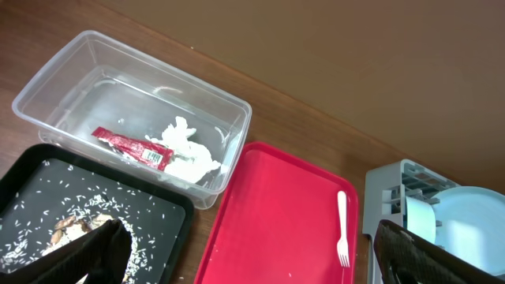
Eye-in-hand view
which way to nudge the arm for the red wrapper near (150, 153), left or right left
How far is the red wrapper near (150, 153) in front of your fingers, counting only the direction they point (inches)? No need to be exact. 13 in
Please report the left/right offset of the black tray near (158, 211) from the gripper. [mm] 162 mm to the left
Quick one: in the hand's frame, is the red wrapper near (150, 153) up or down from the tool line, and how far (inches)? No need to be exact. 6 in down
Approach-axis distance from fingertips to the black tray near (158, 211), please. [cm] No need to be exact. 27 cm
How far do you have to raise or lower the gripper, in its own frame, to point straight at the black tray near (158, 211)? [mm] 230 mm down
